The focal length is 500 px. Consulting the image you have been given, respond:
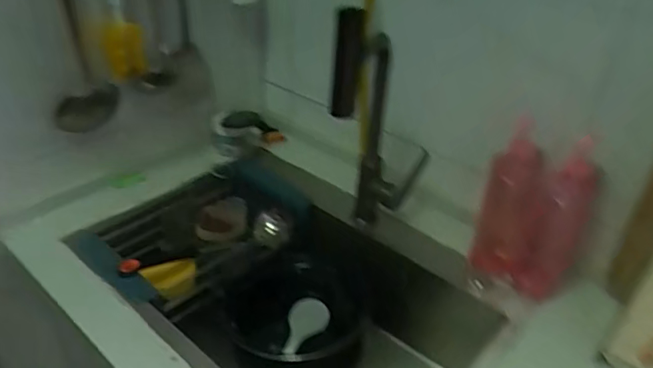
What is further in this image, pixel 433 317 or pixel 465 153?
pixel 465 153

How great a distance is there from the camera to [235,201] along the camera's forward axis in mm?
1034

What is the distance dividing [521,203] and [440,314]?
0.760ft

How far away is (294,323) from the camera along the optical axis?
88.9 centimetres

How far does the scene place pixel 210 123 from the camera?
40.46 inches

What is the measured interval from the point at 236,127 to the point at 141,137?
206 mm

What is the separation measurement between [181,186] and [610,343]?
76.8 centimetres

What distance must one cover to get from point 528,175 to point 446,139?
0.661 metres

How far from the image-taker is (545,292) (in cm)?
84.8

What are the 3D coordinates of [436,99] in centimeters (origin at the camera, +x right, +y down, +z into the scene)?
(27.3, -21.0, 125.2)

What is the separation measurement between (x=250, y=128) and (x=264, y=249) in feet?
1.004

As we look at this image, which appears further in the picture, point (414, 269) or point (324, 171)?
point (324, 171)

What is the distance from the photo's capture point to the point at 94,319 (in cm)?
70.9

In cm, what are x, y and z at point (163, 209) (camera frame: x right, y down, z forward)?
(-30.8, 4.7, 94.9)

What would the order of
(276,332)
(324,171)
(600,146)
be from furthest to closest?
(324,171)
(276,332)
(600,146)

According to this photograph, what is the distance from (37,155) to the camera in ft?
2.975

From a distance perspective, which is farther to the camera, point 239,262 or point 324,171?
point 324,171

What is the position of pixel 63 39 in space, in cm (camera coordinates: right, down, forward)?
(-38.3, -21.0, 73.1)

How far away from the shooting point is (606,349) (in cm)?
65.4

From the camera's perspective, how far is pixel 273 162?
108.4cm

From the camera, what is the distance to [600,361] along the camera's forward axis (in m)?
0.676

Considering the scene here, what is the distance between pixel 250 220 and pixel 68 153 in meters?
0.349

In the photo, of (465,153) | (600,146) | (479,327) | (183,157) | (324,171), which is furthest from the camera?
(465,153)
